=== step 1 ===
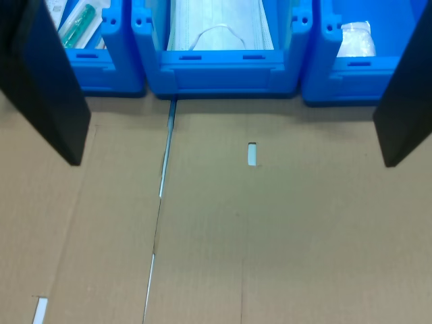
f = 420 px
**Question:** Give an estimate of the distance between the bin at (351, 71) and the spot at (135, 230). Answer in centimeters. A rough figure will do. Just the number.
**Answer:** 24

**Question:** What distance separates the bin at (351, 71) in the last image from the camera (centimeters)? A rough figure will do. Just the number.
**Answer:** 38

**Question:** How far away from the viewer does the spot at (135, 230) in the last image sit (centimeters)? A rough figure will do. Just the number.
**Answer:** 36

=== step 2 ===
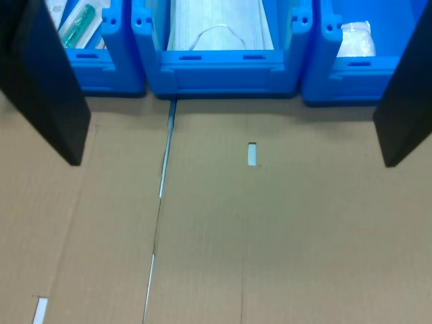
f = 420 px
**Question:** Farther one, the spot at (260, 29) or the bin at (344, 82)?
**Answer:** spot at (260, 29)

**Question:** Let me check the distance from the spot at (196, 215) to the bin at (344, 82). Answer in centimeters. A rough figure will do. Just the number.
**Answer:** 18

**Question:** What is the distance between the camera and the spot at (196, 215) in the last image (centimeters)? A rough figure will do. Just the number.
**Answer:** 36

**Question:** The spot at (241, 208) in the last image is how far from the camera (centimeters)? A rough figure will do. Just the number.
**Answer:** 37

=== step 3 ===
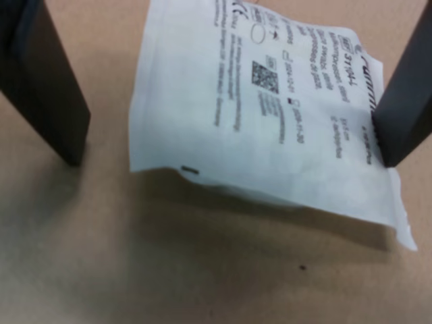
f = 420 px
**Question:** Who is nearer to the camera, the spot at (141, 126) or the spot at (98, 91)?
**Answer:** spot at (141, 126)

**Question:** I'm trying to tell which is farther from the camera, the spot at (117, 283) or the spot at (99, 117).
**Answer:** spot at (99, 117)

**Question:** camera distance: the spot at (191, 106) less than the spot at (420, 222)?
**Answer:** Yes

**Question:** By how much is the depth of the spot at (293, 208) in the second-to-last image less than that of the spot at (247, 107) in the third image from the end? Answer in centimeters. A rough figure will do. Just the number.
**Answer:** 7

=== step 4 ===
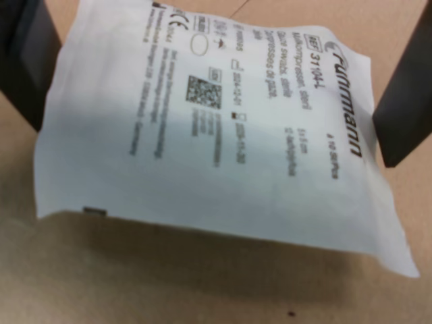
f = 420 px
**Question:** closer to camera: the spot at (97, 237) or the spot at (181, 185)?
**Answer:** spot at (181, 185)

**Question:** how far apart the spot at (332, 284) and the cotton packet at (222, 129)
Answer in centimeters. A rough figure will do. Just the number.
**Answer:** 5

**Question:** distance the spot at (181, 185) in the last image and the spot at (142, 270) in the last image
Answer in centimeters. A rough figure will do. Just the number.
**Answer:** 3

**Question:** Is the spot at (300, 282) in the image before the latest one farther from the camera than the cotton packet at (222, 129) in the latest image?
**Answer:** Yes

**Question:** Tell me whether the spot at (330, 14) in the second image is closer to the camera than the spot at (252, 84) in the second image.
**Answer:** Yes

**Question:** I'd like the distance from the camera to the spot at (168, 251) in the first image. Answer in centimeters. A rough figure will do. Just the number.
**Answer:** 35

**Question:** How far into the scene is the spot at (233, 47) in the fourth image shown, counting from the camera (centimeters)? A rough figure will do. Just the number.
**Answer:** 10

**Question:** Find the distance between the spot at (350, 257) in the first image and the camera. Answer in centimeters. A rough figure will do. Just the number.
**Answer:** 34

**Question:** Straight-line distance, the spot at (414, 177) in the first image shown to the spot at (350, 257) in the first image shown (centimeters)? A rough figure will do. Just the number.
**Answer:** 10

